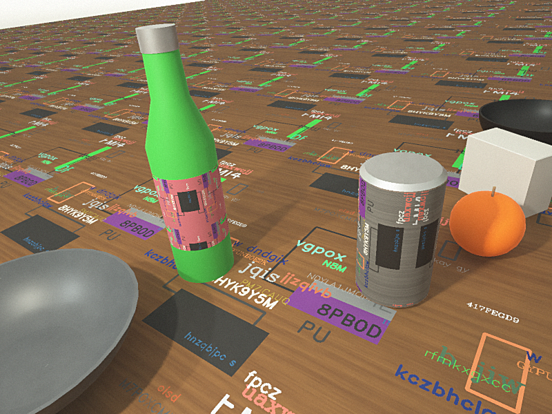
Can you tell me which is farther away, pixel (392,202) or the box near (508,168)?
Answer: box near (508,168)
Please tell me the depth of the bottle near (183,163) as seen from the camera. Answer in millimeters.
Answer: 327
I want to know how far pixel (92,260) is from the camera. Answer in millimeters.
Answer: 368
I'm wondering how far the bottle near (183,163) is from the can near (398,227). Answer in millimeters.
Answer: 179
